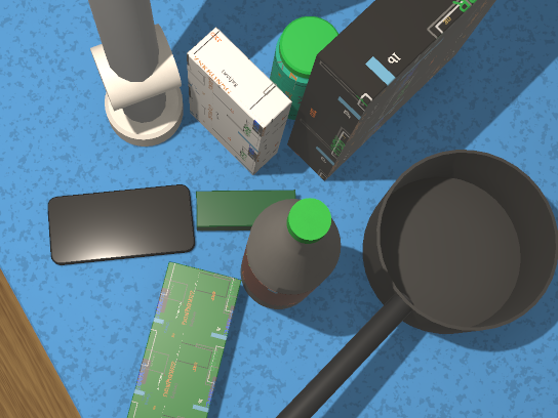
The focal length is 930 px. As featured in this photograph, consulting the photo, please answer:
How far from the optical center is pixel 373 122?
870 mm

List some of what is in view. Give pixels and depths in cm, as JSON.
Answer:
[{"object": "bottle", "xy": [289, 252], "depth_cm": 71.1}, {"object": "block", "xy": [234, 207], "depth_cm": 92.7}, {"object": "phone", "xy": [120, 224], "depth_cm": 93.3}, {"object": "box", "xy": [184, 350], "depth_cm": 87.9}]

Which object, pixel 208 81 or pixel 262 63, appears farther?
pixel 262 63

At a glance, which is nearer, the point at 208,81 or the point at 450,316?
the point at 208,81

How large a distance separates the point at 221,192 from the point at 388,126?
0.638ft

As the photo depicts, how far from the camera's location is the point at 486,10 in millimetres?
872

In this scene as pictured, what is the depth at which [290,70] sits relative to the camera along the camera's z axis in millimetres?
844

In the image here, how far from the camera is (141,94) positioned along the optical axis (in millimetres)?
822

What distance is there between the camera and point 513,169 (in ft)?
2.913

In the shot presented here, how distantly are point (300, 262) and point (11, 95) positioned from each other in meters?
0.413

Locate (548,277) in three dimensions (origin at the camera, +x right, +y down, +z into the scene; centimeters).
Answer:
(24.8, 6.3, 87.1)

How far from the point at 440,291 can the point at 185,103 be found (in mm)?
327

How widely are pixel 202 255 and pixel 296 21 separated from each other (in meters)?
0.258

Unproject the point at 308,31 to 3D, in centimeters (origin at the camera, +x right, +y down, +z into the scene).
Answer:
(2.7, -16.2, 84.3)

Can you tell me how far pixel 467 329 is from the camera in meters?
0.852

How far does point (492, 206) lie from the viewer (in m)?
0.971

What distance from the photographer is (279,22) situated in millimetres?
996
